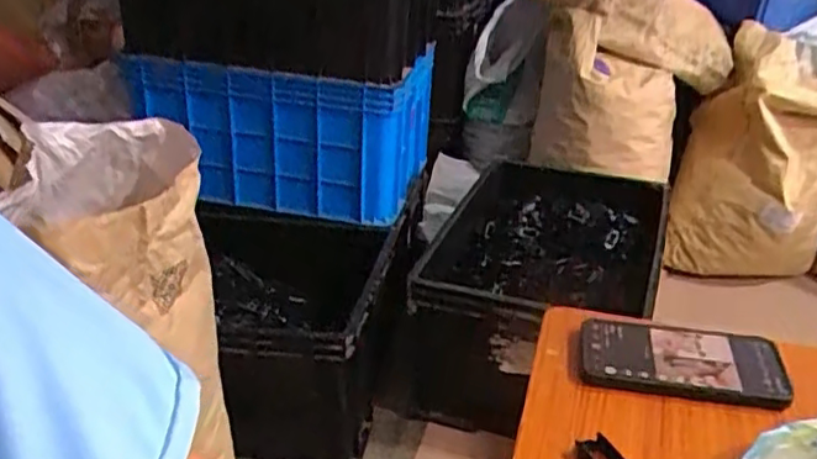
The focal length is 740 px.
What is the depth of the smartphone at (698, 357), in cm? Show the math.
Edge pixels: (578, 352), (789, 377)
True size across the line of sight ~ 17.6 cm
Apparent size = sqrt((789 - 578)**2 + (377 - 352)**2) = 212 px
Distance = focal length * true size / apparent size = 740 * 17.6 / 212 = 61.4 cm
